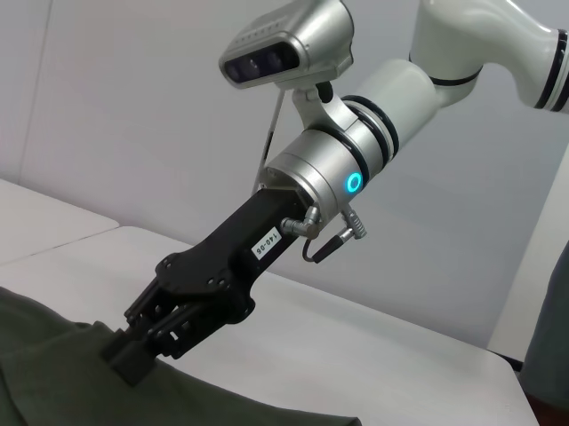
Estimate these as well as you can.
sensor-to-pixel 388,223 distance - 75.9 centimetres
pixel 64,203 depth value - 83.2 centimetres
distance between pixel 29,379 and pixel 64,203 - 48.5 centimetres
pixel 218,291 distance from viewpoint - 33.4 centimetres
pixel 146,172 vs pixel 386,343 closest - Pixel 386,343
lens-to-pixel 436,399 distance - 55.0 centimetres
depth of pixel 29,379 - 39.0 centimetres
